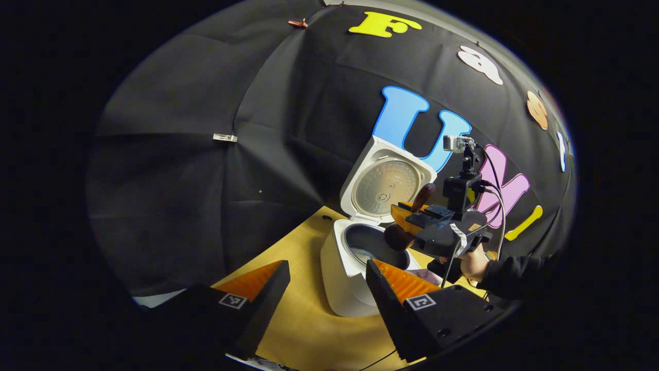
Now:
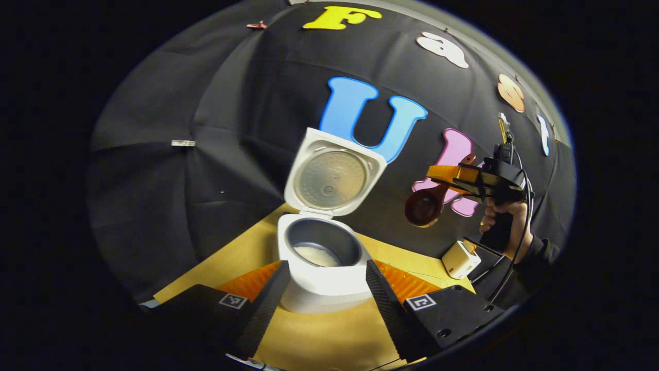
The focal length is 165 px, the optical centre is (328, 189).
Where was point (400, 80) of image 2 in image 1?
[448, 94]
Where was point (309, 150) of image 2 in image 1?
[373, 158]
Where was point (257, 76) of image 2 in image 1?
[306, 75]
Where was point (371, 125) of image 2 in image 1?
[421, 137]
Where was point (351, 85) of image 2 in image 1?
[404, 95]
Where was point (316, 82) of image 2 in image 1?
[369, 89]
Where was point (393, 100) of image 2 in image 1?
[442, 114]
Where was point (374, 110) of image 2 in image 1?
[425, 122]
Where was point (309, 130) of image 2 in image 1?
[374, 138]
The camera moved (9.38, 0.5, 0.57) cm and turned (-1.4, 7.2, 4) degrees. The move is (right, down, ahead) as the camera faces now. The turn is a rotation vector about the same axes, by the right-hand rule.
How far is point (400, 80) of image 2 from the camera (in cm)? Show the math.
In image 1: (448, 94)
Lens distortion: too large to triangulate
Estimated depth ~ 38.3 cm
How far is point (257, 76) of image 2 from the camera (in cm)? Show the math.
In image 1: (306, 75)
Lens distortion: too large to triangulate
Estimated depth ~ 43.9 cm
